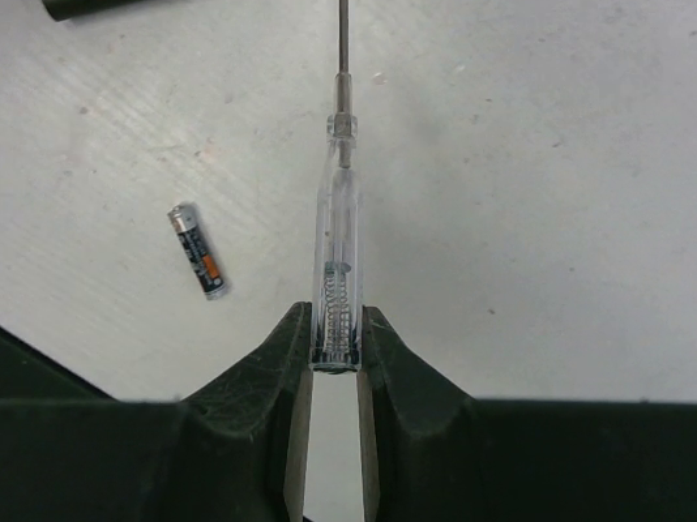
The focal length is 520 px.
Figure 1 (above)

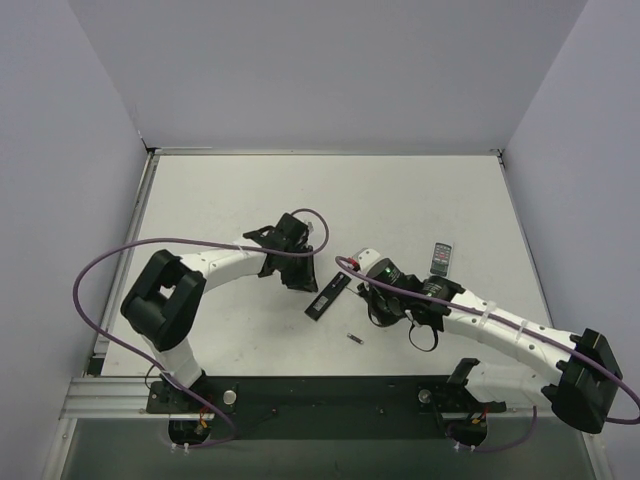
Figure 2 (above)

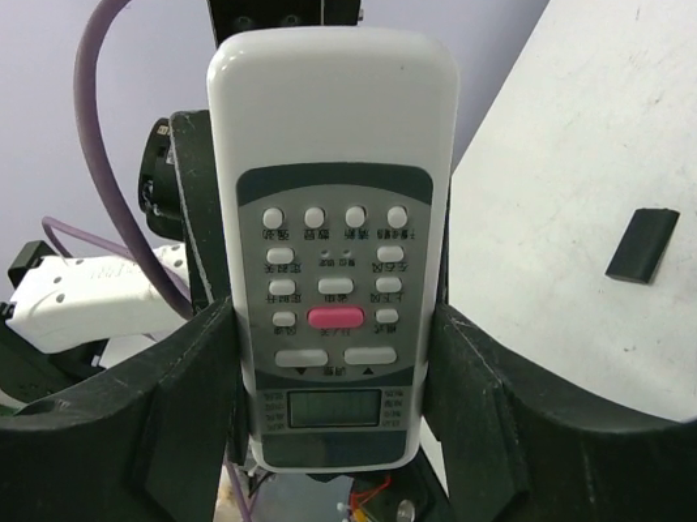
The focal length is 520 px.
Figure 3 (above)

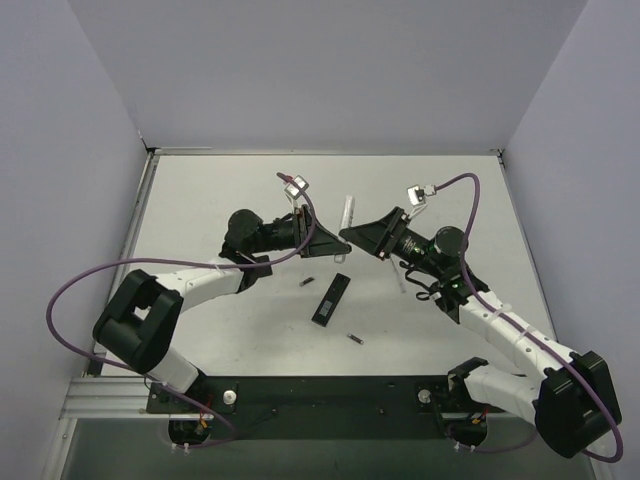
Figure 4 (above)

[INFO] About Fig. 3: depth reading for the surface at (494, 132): 69.8 cm
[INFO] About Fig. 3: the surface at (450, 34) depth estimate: 74.0 cm
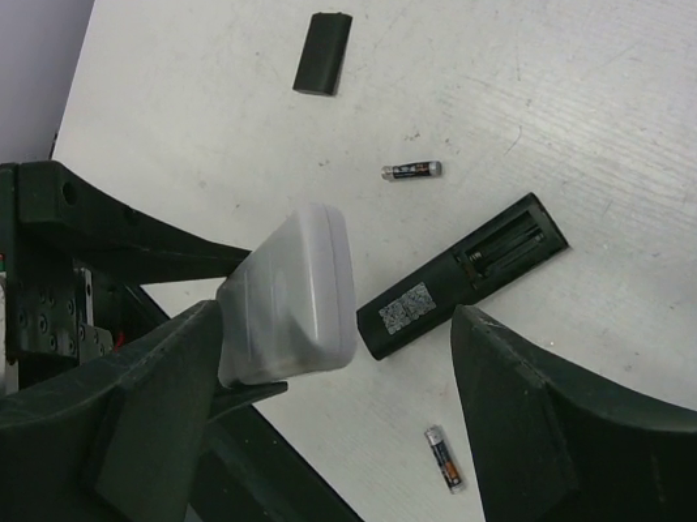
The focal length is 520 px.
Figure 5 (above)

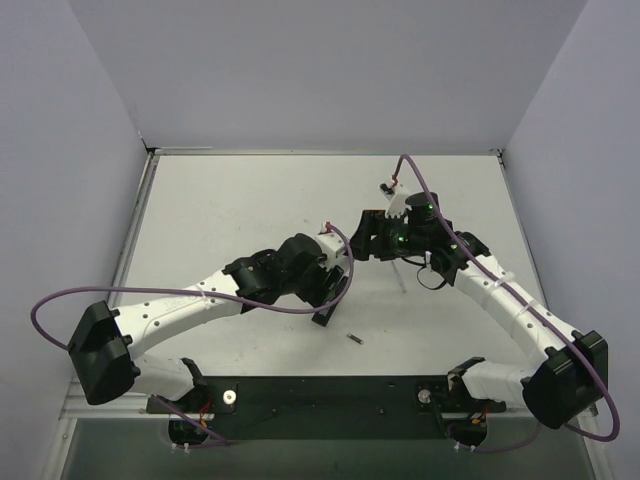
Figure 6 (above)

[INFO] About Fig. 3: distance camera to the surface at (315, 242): 12.6 cm
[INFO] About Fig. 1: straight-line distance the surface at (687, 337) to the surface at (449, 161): 14.9 cm
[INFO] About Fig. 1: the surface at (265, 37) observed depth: 20.2 cm
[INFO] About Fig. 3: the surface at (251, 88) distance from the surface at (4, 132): 75.1 cm
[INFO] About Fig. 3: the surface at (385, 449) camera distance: 15.9 cm
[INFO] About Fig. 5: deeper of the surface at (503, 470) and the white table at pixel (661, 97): the white table at pixel (661, 97)
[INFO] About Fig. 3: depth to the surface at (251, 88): 10.8 cm
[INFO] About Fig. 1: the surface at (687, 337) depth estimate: 25.1 cm
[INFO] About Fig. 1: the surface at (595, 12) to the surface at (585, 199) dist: 7.7 cm
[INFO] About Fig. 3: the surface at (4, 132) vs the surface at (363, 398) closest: the surface at (363, 398)
